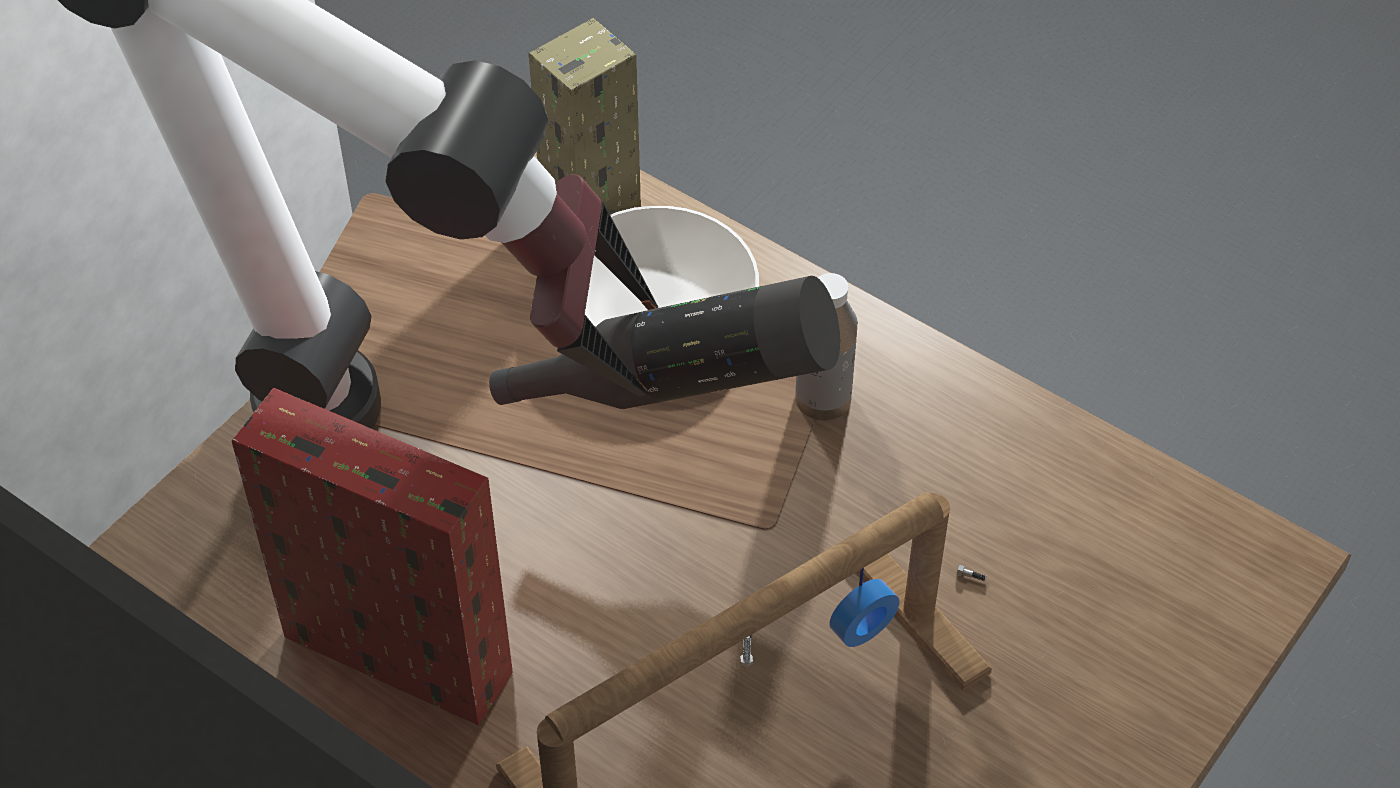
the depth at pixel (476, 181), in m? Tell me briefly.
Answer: Around 1.6 metres.
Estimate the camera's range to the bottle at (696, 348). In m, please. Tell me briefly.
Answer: 1.8 metres from the camera.
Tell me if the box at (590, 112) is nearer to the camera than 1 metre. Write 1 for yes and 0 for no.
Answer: 0
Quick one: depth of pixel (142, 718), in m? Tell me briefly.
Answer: That's 1.5 metres.
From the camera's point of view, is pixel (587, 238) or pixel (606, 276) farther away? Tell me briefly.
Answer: Pixel (606, 276), by depth.
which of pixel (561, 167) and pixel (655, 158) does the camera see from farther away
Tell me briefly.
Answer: Probably pixel (655, 158).
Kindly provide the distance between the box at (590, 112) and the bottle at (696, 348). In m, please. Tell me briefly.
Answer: Around 0.4 metres, point to point.
